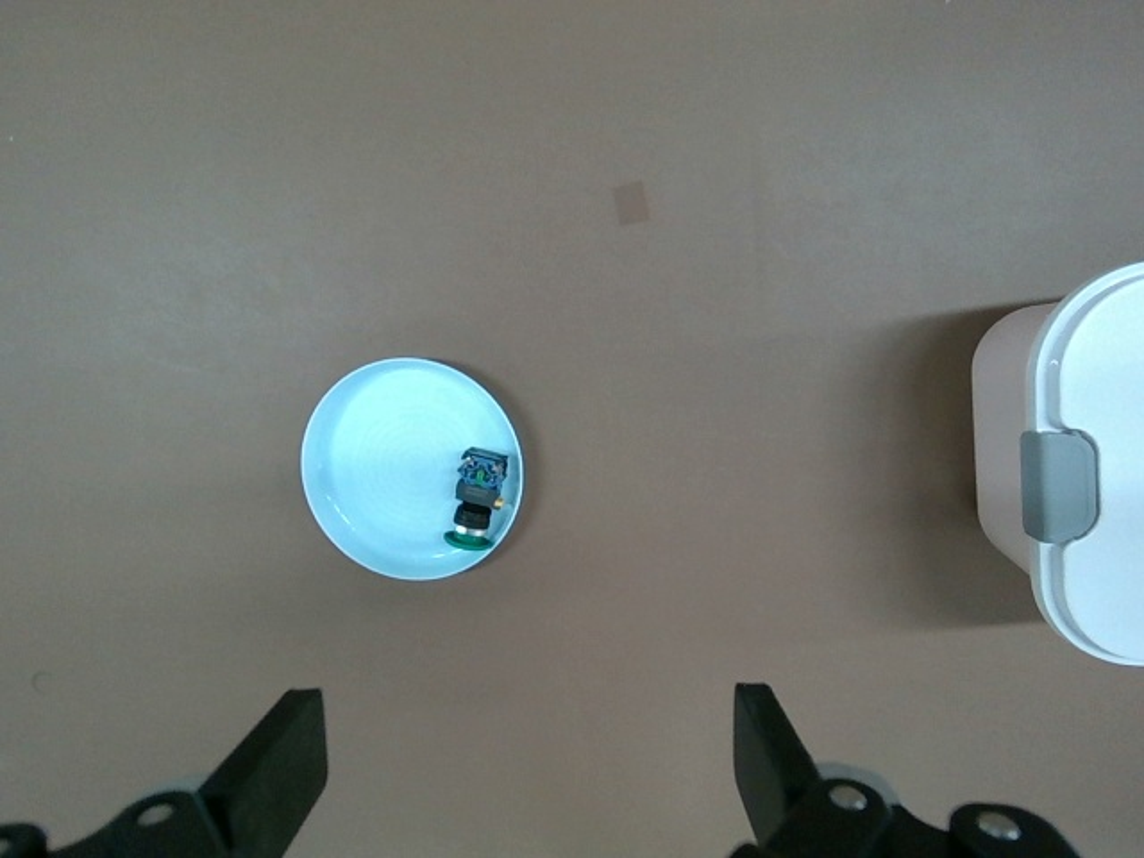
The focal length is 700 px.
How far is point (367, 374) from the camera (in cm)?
55.9
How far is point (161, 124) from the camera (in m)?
0.552
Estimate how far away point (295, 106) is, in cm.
54.0
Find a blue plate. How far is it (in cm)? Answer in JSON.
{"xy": [390, 429], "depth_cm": 57.4}
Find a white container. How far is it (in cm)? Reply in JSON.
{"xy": [1059, 367], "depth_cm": 38.8}
